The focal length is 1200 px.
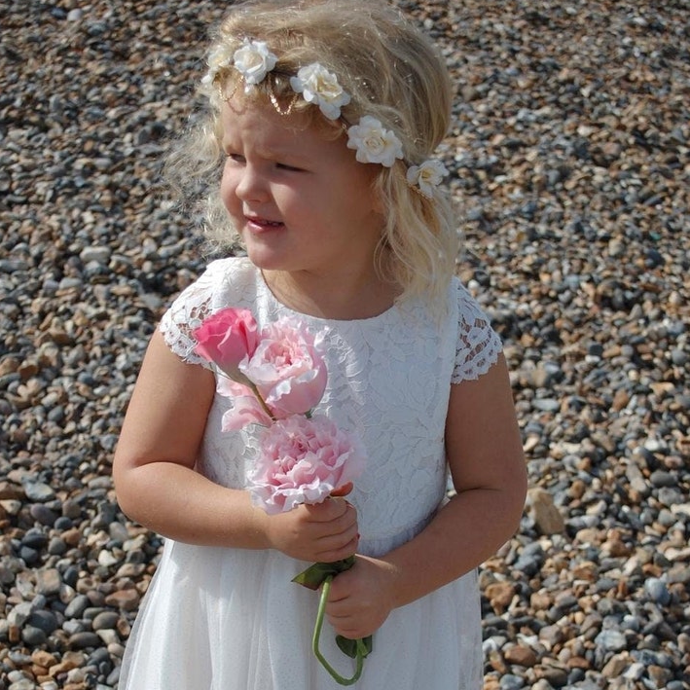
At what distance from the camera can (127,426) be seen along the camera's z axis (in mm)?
1918

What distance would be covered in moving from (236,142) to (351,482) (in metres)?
0.55

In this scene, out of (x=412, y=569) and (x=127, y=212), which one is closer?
(x=412, y=569)

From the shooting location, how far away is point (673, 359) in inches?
167

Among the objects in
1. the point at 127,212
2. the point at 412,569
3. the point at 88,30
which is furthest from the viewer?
the point at 88,30

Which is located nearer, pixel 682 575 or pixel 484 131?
pixel 682 575

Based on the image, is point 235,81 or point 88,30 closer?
point 235,81

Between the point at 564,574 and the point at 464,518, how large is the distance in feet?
5.39

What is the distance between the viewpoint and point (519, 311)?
176 inches

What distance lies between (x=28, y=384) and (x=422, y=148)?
2376 mm

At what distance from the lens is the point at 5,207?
476cm

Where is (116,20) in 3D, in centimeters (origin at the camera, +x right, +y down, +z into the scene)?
(-114, -162, 601)

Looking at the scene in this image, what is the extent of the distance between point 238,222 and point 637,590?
2009 mm

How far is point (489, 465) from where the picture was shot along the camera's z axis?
6.33 feet

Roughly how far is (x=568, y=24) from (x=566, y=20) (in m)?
0.05

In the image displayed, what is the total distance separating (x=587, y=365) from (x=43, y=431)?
1.87 meters

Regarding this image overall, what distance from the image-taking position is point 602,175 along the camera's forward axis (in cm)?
525

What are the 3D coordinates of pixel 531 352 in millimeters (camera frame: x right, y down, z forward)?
(662, 28, 4270)

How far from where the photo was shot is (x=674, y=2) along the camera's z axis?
6783 mm

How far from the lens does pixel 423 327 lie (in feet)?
6.36

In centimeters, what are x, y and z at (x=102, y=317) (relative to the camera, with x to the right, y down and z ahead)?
(-85, -10, 423)

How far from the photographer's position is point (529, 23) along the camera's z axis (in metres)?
6.41

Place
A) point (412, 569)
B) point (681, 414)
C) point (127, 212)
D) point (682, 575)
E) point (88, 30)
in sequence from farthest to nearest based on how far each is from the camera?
1. point (88, 30)
2. point (127, 212)
3. point (681, 414)
4. point (682, 575)
5. point (412, 569)
